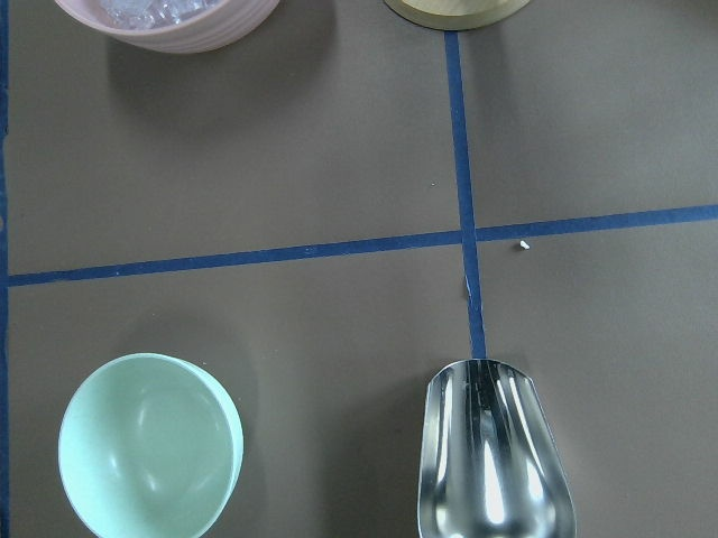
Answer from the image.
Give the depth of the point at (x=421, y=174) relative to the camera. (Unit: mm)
392 millimeters

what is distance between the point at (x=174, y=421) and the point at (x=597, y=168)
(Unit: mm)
370 millimeters

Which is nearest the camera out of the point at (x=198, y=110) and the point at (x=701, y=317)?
the point at (x=701, y=317)

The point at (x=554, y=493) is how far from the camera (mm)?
331 millimeters

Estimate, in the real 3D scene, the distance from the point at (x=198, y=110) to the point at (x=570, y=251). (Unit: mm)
314 millimeters

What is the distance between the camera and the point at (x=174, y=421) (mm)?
407 millimeters

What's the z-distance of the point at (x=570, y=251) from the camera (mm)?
368 millimeters

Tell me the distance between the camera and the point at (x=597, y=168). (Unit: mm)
368 millimeters

